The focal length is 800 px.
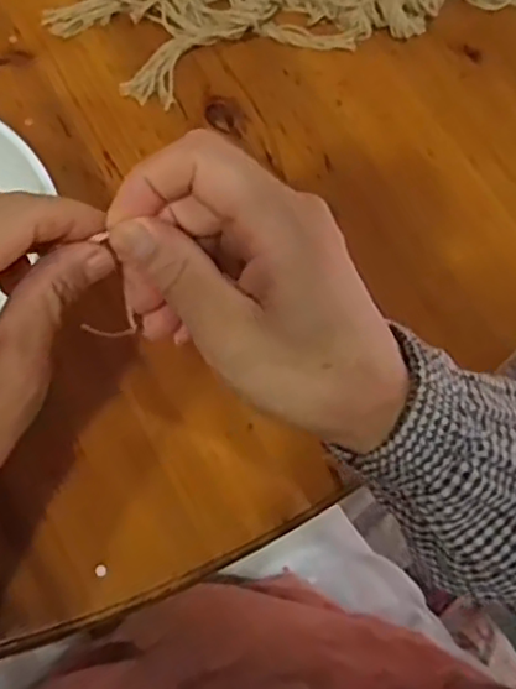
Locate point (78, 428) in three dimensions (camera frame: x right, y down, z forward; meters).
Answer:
(-0.100, 0.046, 0.431)

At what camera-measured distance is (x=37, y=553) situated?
39.1 centimetres

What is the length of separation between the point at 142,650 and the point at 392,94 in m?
0.41

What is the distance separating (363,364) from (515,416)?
82mm

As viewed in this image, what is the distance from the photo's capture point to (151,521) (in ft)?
1.35

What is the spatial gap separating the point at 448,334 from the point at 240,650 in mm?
238

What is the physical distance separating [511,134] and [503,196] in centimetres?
4.7

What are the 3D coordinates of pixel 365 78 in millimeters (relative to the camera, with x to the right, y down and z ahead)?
(69, -177, 529)

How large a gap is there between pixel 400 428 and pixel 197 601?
351mm

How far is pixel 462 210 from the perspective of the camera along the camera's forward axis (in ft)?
1.67

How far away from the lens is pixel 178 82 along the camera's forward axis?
0.51 meters

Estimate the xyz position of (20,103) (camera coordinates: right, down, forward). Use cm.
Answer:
(-15.3, -15.5, 48.6)

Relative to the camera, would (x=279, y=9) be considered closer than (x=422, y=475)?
No

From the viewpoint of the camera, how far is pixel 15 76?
1.617 feet

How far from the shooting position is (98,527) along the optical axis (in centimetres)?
40.5

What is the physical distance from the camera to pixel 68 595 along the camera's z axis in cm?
39.0

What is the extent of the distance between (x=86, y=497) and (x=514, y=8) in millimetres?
438

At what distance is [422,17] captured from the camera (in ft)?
1.78

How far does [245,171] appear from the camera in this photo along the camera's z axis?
244 mm

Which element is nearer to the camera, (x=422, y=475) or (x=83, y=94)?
(x=422, y=475)
